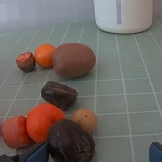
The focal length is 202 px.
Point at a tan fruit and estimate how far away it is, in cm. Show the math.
Pixel: (85, 120)
Endpoints: (76, 110), (96, 127)
Size in pixels = sqrt((96 - 76)^2 + (127 - 110)^2) = 26 px
Real size: about 2.6 cm
Depth = focal length * real size / size in pixels = 202 * 2.6 / 26 = 20.2 cm
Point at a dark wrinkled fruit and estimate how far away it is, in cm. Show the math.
Pixel: (71, 146)
Endpoints: (53, 161), (84, 130)
Size in pixels = sqrt((84 - 53)^2 + (161 - 130)^2) = 44 px
Real size: about 3.5 cm
Depth = focal length * real size / size in pixels = 202 * 3.5 / 44 = 16.1 cm
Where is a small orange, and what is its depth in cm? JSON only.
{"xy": [43, 55], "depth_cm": 29.8}
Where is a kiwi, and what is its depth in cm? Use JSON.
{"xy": [73, 60], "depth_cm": 26.2}
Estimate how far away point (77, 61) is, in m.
0.263
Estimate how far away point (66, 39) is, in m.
0.409
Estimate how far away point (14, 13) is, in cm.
49.8
